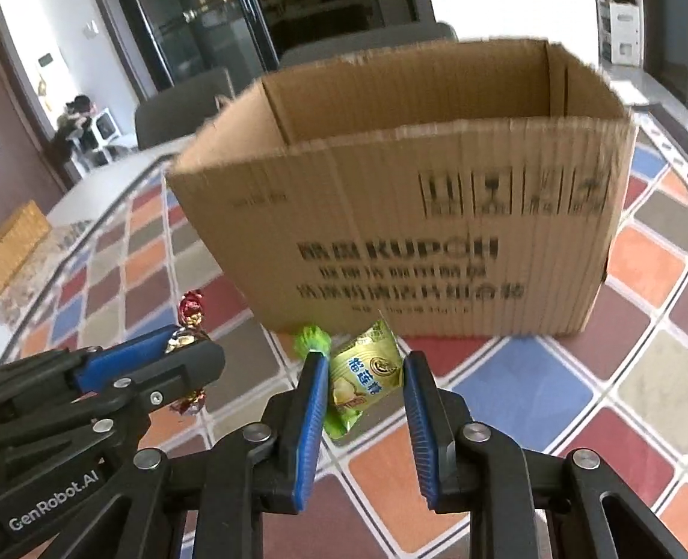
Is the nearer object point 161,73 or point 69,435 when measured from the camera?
point 69,435

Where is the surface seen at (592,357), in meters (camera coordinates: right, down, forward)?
(0.153, 0.051, 0.190)

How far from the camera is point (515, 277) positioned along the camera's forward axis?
173mm

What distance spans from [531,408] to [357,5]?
3.329m

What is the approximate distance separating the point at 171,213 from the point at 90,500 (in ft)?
1.668

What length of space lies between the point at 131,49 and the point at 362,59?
6.337 ft

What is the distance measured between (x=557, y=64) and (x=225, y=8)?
5.426ft

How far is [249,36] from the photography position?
1.344 meters

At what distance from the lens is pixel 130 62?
144.6 centimetres

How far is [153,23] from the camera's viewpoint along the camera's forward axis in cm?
136.7

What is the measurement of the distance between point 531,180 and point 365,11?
1604mm

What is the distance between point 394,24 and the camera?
1.241 meters

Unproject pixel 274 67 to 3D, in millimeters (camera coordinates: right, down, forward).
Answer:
(-317, -926, 1420)

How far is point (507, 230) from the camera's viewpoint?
15.1 centimetres

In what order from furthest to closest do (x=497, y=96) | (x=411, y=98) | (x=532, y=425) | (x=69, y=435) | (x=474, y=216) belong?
(x=411, y=98) → (x=497, y=96) → (x=532, y=425) → (x=474, y=216) → (x=69, y=435)

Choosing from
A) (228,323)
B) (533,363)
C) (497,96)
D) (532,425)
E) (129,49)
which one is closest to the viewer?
(532,425)

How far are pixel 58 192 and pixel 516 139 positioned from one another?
8.469 feet

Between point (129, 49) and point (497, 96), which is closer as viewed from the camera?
point (497, 96)

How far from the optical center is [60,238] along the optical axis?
2.074ft

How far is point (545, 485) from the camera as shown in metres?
0.060

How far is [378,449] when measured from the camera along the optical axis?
19.8cm

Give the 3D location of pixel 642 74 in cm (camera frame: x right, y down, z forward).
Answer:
(245.6, -167.8, 196.4)

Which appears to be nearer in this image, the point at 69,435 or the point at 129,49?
the point at 69,435
